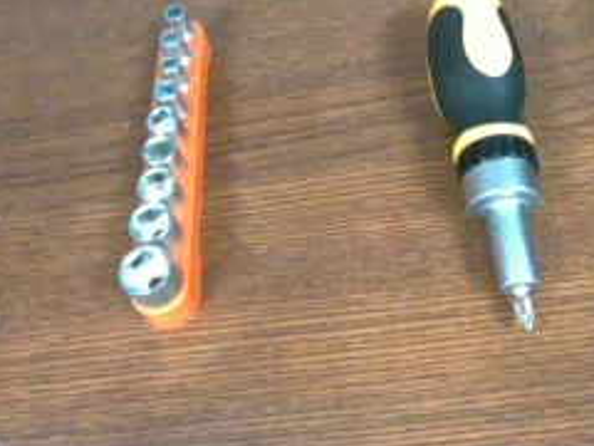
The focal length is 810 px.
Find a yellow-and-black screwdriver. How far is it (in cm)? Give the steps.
Position in the image: (476, 60)
Endpoints: (455, 162), (533, 148)
Apparent size = √((533 - 455)² + (162 - 148)²) = 79 px
True size ≈ 2.3 cm
Distance from the camera = focal length · true size / apparent size = 810 · 2.3 / 79 = 23.6 cm
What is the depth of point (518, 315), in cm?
22.3
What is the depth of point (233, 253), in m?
0.252
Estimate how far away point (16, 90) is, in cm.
30.6
